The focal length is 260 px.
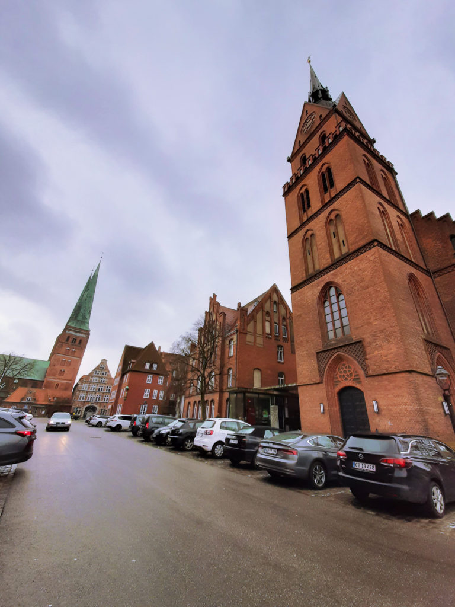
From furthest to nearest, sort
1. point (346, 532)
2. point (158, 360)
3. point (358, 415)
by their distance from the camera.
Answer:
point (158, 360) → point (358, 415) → point (346, 532)

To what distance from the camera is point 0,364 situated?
5100 centimetres

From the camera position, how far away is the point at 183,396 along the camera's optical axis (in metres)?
37.5

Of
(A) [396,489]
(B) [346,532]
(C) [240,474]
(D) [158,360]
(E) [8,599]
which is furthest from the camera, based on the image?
(D) [158,360]

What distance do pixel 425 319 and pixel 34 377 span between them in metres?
93.9

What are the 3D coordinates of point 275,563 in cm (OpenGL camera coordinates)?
(53, -287, -289)

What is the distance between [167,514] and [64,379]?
72828mm

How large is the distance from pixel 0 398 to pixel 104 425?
56.3 metres

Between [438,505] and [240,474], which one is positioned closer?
[438,505]

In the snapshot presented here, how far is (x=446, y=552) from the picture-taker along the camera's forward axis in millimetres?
3521

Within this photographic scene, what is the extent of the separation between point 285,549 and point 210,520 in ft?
4.40

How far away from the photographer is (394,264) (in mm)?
14352

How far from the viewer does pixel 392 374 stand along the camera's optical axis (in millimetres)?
11383

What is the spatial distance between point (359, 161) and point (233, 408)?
72.1 ft

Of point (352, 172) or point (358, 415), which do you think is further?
point (352, 172)

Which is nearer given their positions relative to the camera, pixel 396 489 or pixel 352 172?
pixel 396 489

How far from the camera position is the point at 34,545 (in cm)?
305

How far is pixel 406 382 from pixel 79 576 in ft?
40.0

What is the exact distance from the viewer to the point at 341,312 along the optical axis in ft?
49.5

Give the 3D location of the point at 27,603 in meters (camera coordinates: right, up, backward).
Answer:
(-1.57, -2.35, -2.05)

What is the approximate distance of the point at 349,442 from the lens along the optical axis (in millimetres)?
6121

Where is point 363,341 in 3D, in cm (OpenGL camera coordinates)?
(674, -187, -1298)

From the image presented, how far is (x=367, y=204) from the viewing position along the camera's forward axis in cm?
1576
